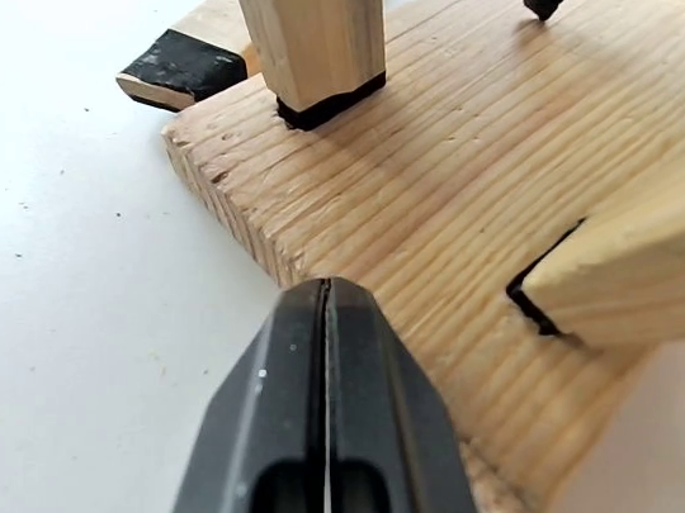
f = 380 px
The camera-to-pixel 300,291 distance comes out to 8.5cm.
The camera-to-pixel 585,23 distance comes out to 16.4cm.
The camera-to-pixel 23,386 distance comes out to 10.2cm.
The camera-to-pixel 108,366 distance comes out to 10.6cm.
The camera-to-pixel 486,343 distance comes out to 9.4cm.
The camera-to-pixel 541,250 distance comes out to 10.9cm.
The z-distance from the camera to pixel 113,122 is 15.0cm.
